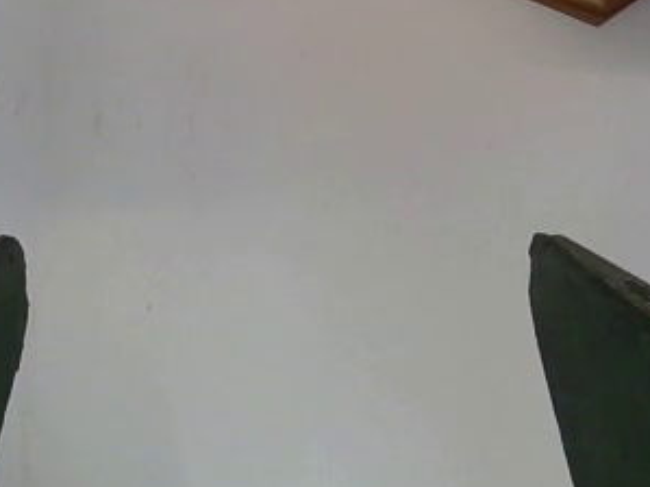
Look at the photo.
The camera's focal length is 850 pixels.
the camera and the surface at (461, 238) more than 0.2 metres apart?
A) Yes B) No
A) Yes
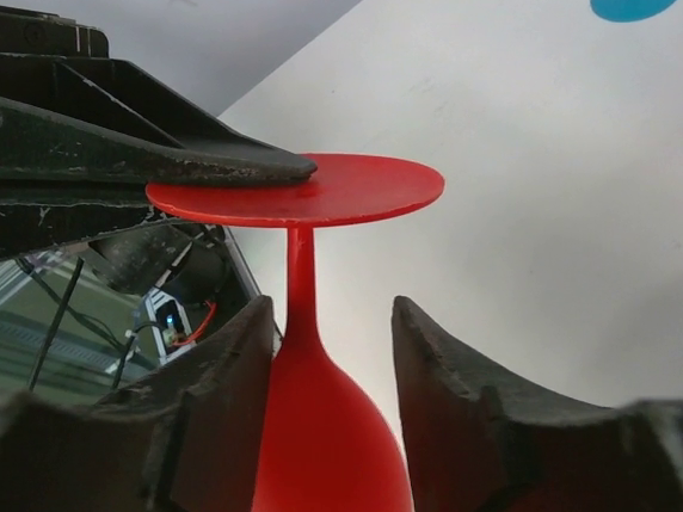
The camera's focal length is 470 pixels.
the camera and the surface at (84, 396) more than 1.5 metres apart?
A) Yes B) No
B) No
